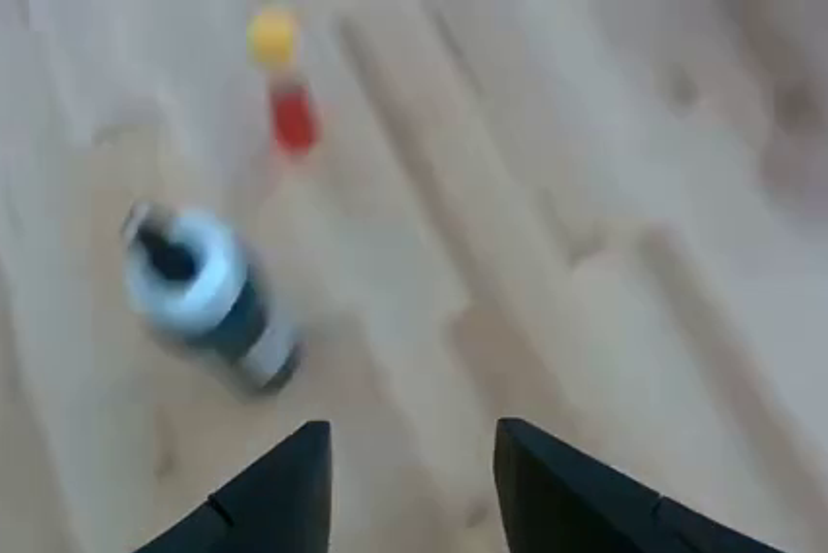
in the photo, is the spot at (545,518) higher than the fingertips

no

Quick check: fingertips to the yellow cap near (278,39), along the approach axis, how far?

~146 mm

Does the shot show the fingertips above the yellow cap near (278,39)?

no

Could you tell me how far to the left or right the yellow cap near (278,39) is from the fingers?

42 mm left

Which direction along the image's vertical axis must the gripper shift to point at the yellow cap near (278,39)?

up

